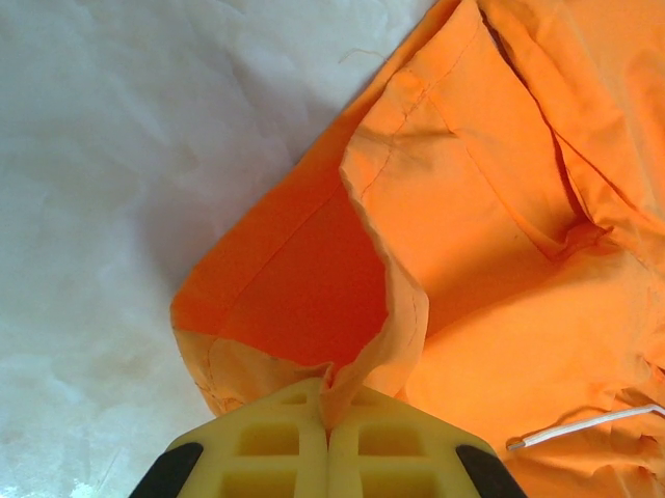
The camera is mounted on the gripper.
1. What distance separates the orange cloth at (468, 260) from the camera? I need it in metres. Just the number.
0.239
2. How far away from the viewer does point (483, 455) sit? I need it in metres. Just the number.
0.061
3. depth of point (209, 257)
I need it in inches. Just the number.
6.5
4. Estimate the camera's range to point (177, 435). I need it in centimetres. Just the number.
16.0
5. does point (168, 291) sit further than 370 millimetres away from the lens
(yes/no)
no
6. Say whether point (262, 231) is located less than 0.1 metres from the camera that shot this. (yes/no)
no
